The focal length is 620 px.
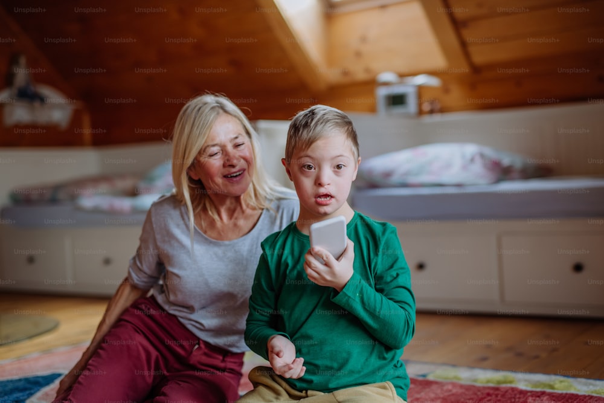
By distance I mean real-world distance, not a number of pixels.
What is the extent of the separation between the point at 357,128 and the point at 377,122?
0.74ft

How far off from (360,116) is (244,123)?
1.76m

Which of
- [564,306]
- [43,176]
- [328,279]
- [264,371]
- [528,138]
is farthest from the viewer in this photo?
[43,176]

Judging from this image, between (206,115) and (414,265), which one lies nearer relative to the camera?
(206,115)

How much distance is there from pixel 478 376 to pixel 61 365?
1.39 metres

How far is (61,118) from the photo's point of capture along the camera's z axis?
4.68 m

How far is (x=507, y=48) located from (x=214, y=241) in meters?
2.38

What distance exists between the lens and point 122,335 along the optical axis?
58.2 inches

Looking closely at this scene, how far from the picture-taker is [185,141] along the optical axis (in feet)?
4.73

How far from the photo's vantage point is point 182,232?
4.91 ft

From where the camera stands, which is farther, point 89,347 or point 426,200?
point 426,200

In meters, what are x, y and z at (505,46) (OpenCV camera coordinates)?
(1.07, -0.82, 3.25)

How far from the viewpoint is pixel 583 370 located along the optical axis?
1804 millimetres

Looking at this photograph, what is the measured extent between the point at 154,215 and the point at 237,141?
289 mm

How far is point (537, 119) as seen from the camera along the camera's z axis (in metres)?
3.26

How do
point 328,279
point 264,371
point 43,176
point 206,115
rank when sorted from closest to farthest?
point 328,279
point 264,371
point 206,115
point 43,176

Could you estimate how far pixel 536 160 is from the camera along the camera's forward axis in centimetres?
325

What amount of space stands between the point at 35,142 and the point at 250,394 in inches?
161

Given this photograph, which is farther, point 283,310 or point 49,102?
point 49,102

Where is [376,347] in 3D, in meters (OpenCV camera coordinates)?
(0.13, 0.26, 1.09)

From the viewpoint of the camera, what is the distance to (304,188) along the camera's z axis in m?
1.08

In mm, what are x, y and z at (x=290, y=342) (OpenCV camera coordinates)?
(-20, 248, 1091)

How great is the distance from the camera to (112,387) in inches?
54.9
